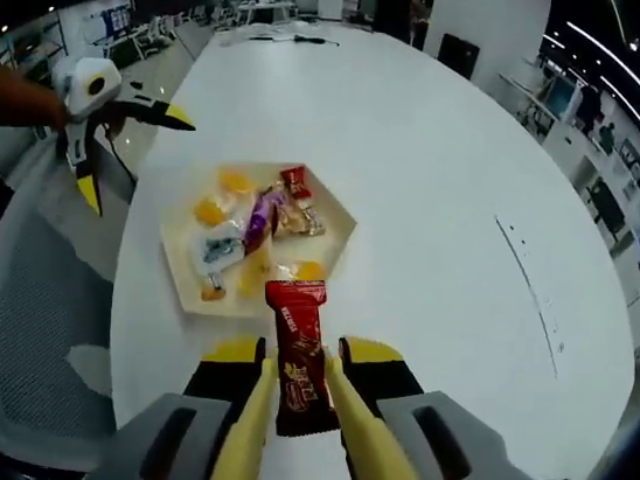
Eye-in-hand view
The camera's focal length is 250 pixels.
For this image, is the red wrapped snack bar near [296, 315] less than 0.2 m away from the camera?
Yes.
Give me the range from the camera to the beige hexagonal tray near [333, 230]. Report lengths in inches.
I'd say 11.3 in.
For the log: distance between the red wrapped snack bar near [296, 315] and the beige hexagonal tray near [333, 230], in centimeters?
That's roughly 16.0 cm.
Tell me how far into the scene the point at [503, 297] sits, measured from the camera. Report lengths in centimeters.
I'd estimate 26.8 cm.
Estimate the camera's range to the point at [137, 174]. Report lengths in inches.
Approximately 12.8 in.
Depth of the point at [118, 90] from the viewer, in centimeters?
19.7 cm or so.
